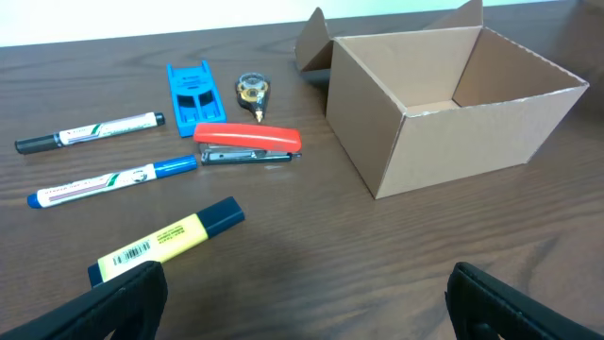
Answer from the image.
What is the current distance between the fingertips and the red bar near x=271, y=138?
[A] 72.6 centimeters
[B] 39.7 centimeters
[C] 21.7 centimeters
Answer:
C
How far should the end effector advance along its axis to be level with the dark cap near x=221, y=215?
[A] 5.6 centimeters
[B] 13.9 centimeters
[C] 21.9 centimeters
[D] 8.9 centimeters
Answer:
B
Along the gripper's pointing direction, would the blue-capped marker near x=51, y=196 lie beyond a 9 centimeters advance?
[A] Yes
[B] No
Answer:
A
In a straight line, how far is the highlighter near x=176, y=237 from the fingertips?
[A] 17.2 centimeters
[B] 25.7 centimeters
Answer:
A
Looking at the gripper, is the blue-capped marker near x=51, y=196 off to its left or its right?
[A] right
[B] left
Answer:
B
